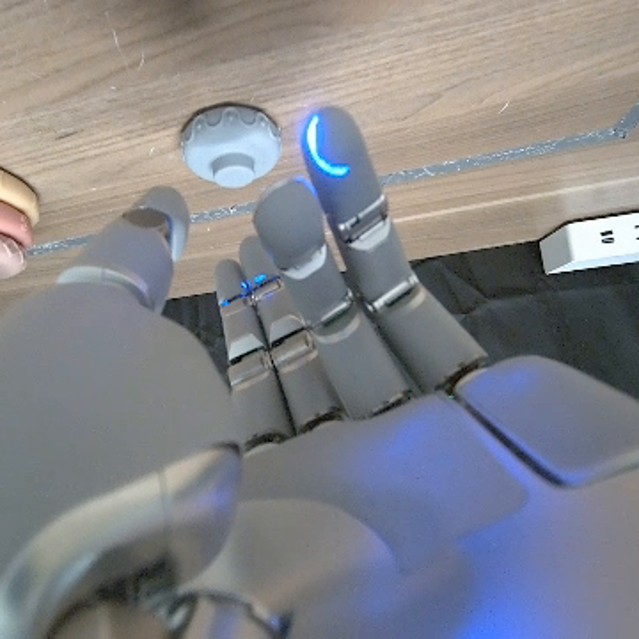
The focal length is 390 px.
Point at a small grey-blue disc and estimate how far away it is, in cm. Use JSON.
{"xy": [229, 144], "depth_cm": 22.2}
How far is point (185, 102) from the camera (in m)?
0.211
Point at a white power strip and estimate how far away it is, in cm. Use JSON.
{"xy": [620, 238], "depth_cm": 45.5}
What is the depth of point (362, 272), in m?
0.117
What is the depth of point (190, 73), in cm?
19.2
